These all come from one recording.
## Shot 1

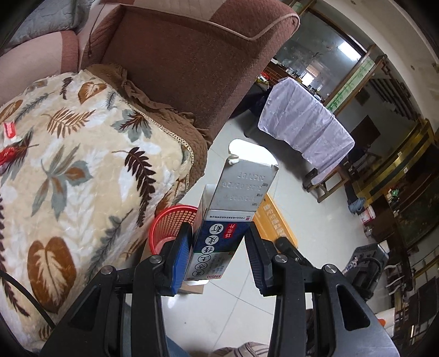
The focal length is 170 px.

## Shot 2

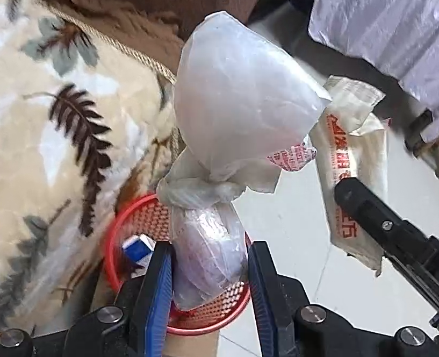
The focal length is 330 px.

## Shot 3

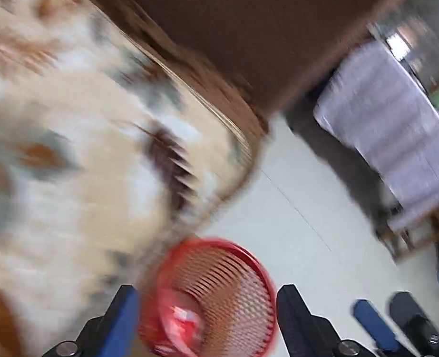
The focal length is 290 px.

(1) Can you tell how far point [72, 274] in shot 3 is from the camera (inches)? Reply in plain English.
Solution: 8.4 in, roughly.
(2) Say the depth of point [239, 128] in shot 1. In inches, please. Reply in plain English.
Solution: I'd say 68.2 in.
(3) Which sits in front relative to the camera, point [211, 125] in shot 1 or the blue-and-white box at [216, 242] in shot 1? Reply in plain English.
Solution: The blue-and-white box at [216, 242] in shot 1 sits closer.
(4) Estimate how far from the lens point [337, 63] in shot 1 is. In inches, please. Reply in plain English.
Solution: Roughly 71.7 in from the viewpoint.
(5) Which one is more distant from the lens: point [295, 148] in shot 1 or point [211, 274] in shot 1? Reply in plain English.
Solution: Probably point [295, 148] in shot 1.
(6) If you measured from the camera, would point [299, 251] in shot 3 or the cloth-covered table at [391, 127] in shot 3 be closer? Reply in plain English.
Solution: Point [299, 251] in shot 3.
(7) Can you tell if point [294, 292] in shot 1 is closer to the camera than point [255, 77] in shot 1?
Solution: Yes
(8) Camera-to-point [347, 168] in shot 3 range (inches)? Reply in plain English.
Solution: Maybe 78.0 in.
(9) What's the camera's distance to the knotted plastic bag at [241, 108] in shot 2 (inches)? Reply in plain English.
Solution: 3.6 in or so.
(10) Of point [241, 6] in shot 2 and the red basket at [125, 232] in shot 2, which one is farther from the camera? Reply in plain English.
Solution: Point [241, 6] in shot 2 is deeper.
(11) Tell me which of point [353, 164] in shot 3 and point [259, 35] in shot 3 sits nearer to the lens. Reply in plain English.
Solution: It's point [259, 35] in shot 3.
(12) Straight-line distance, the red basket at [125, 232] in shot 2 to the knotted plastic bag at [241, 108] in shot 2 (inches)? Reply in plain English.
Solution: 16.1 in or so.
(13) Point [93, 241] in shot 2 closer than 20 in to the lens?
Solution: Yes
